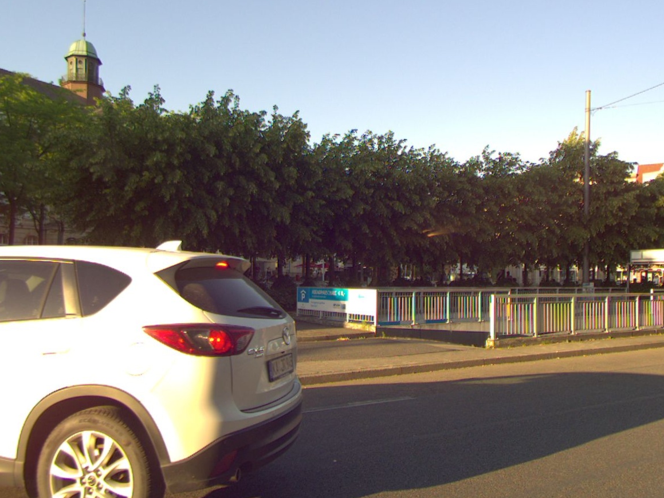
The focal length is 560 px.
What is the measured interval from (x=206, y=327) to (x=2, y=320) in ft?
4.17

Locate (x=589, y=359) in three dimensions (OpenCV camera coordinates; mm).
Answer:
(4842, 1999, 10845)

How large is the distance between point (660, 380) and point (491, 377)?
241cm

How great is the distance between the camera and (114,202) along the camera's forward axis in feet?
54.3

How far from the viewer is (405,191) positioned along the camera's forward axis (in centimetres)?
2496

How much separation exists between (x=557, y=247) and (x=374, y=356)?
21.8 metres

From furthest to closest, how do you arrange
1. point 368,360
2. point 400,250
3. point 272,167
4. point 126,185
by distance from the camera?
1. point 400,250
2. point 272,167
3. point 126,185
4. point 368,360

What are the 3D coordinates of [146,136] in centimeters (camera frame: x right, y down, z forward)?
(-562, -326, 1692)

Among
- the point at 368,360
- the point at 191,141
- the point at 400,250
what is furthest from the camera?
the point at 400,250

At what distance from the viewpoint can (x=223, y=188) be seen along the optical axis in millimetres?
18904

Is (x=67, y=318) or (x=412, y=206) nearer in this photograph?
(x=67, y=318)

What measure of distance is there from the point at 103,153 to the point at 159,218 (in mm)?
2426

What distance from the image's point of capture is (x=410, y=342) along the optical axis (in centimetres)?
1287

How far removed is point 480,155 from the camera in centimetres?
2976

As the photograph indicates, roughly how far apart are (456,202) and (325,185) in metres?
7.74

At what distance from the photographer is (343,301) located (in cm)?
1624

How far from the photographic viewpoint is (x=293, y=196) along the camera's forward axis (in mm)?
21306

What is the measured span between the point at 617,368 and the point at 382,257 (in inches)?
631

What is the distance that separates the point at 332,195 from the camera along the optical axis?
23001 mm

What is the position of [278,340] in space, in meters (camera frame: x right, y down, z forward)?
(-0.34, 0.55, 3.51)

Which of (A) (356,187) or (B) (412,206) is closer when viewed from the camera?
(A) (356,187)

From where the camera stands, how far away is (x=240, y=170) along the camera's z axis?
2017cm

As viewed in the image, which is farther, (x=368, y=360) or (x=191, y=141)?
(x=191, y=141)
